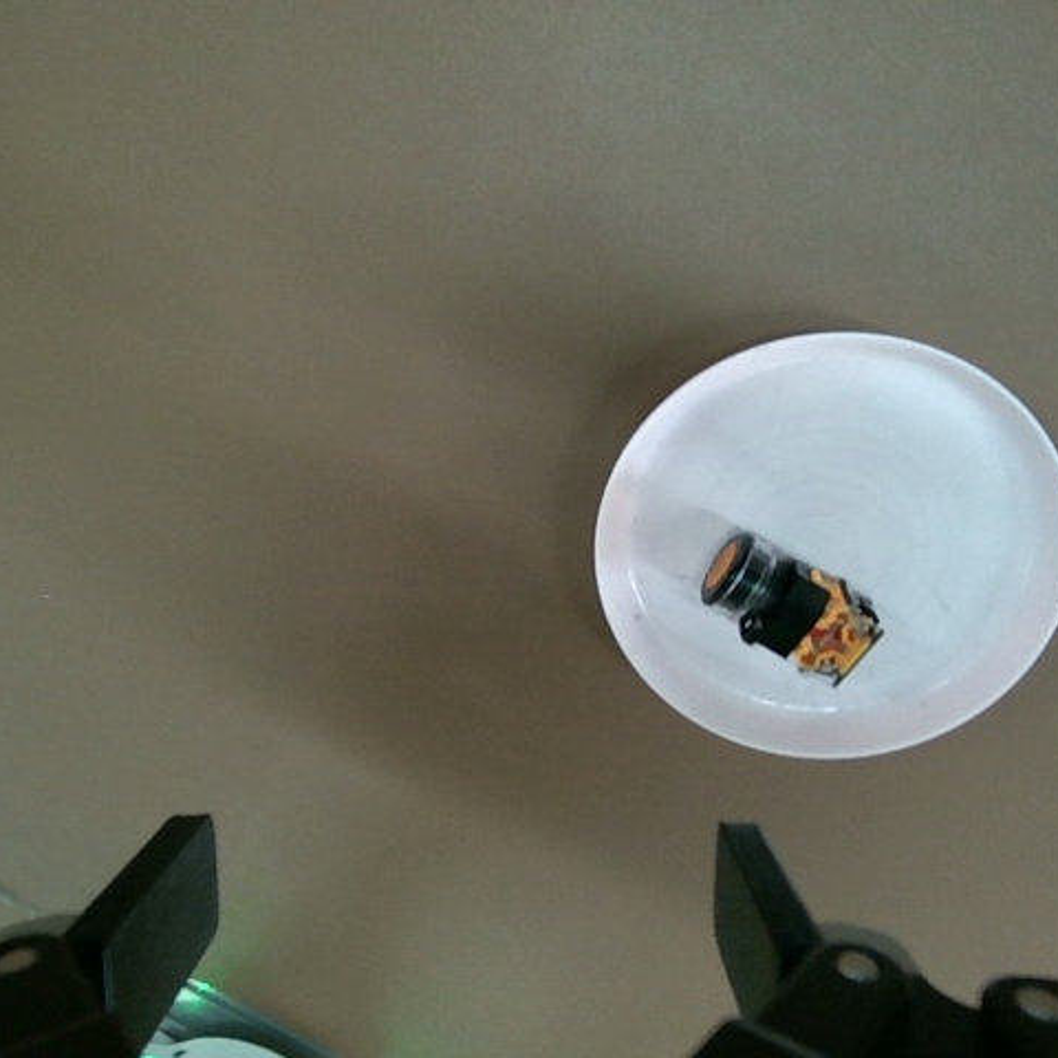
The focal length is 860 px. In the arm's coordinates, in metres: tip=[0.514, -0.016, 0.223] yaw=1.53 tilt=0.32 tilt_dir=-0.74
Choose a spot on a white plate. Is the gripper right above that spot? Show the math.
White plate: at (873, 452)
Going straight down, the gripper lands at: (603, 502)
Error right in the image ≈ 0.106 m
Error up in the image ≈ 0.022 m
Image right, in the arm's axes = (cos(yaw), sin(yaw)) = (cos(1.53), sin(1.53)) = (0.041, 0.999)
Image up, in the arm's axes = (-sin(yaw), cos(yaw)) = (-0.999, 0.041)
Move = error right × image right + error up × image up = 0.106 × (0.041, 0.999) + 0.022 × (-0.999, 0.041) = (-0.018, 0.107) m
New position = tip + move = (0.514, -0.016) + (-0.018, 0.107) = (0.496, 0.091) m
Distance to move = √((-0.018)² + 0.107²) = 0.109 m
Lined up (within 0.02 m)? 0.109 ≥ 0.02, so no
